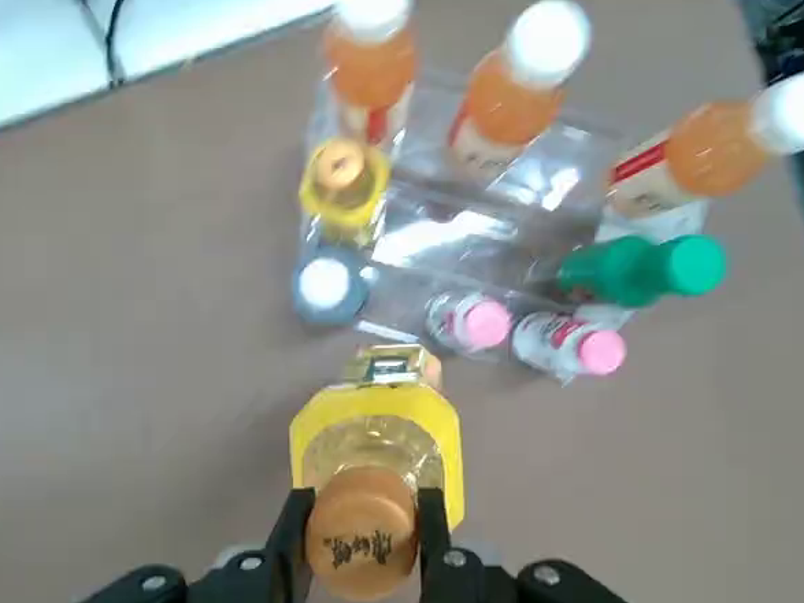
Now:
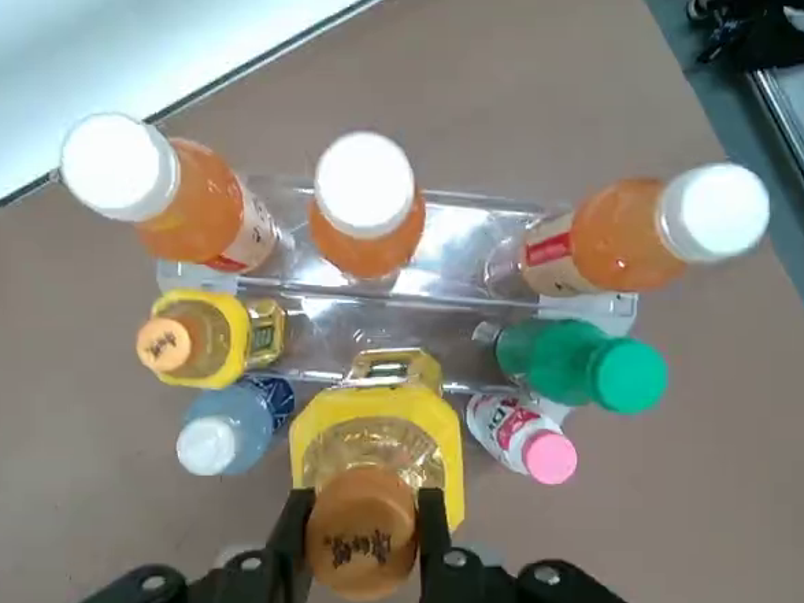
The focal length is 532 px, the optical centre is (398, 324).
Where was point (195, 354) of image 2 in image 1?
[356, 181]
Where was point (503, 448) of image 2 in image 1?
[556, 348]
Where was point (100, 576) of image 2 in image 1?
[171, 420]
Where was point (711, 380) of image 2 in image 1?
[734, 345]
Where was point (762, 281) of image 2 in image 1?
[795, 265]
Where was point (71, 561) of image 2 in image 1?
[148, 402]
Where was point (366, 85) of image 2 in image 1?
[476, 28]
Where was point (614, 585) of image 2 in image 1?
[616, 511]
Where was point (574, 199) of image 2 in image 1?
hidden
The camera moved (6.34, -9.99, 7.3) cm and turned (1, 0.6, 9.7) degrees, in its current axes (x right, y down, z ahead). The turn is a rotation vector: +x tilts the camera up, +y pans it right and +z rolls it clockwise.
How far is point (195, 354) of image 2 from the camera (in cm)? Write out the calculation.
Match in image 1: (356, 181)
Lens distortion: small
With the camera's turn undone = (356, 181) rotated by (-1, -0.6, -9.7) degrees = (328, 200)
Shift in y = 200 - 354 = -154 px
Pixels from centre = 200 - 324 = -124 px
Depth = (focal length · move down - pixels from centre · move ahead) / shift = (532 · (-9.99) - (-124) · 7.3) / (-154) = (-5314.68 - (-905.2)) / (-154) = -4409.48 / (-154) = 28.6 cm
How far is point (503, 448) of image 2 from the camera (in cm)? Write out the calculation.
Match in image 1: (556, 348)
Lens distortion: small
With the camera's turn undone = (556, 348) rotated by (-1, -0.6, -9.7) degrees = (553, 331)
Shift in y = 331 - 448 = -117 px
Pixels from centre = 331 - 324 = 7 px
Depth = (focal length · move down - pixels from centre · move ahead) / shift = (532 · (-9.99) - 7 · 7.3) / (-117) = (-5314.68 - 51.1) / (-117) = -5365.78 / (-117) = 45.9 cm
